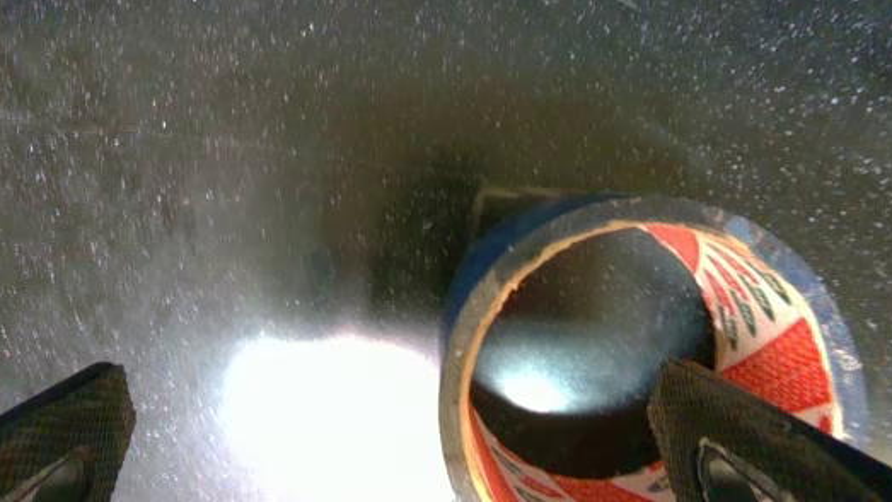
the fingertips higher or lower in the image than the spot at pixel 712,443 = higher
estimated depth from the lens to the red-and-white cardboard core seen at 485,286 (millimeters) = 116
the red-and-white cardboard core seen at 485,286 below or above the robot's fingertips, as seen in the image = above
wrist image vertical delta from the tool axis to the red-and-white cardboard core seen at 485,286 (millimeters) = up 4
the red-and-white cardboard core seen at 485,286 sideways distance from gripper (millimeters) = right 18
